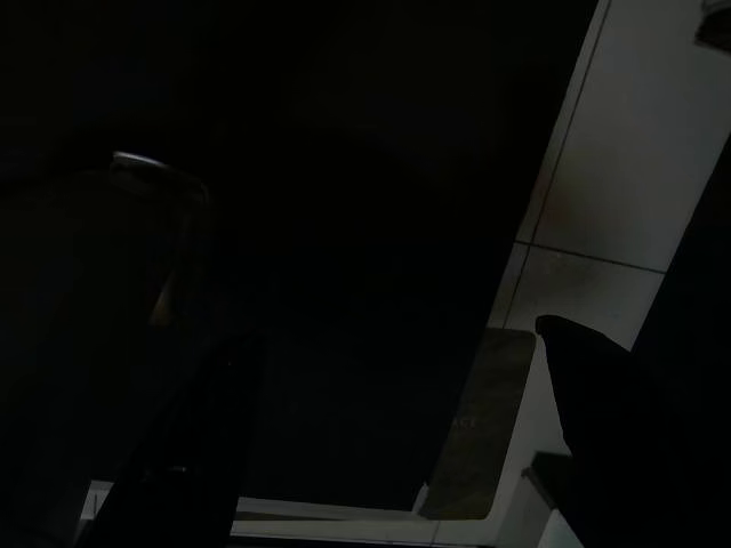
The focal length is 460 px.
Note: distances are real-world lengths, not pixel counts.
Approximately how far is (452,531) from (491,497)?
0.08 meters

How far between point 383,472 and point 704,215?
22.09 inches

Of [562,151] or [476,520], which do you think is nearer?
[562,151]

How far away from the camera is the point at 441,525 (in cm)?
70.7

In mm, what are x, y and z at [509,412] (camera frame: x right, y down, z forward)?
(210, 216, 665)

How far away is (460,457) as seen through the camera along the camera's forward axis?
0.68m

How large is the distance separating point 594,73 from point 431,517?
65.1 centimetres

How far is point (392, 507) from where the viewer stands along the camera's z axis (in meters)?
0.68

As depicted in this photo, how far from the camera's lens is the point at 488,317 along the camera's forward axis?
611 millimetres

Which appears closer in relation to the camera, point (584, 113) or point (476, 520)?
point (584, 113)

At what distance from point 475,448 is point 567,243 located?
0.32m

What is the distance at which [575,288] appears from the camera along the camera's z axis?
620 millimetres

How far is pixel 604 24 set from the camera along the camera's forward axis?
0.52 meters

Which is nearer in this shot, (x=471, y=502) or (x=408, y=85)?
(x=408, y=85)

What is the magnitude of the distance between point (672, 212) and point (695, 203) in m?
0.03

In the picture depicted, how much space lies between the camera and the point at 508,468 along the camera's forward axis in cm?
69.4

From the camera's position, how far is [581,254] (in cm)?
60.5

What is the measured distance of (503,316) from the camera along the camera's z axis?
61.5cm

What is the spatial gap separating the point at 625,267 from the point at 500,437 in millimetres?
299

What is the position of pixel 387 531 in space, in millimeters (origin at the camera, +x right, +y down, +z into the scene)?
(34, 408, 696)

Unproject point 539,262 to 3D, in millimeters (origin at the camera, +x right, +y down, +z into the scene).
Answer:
(227, -2, 599)
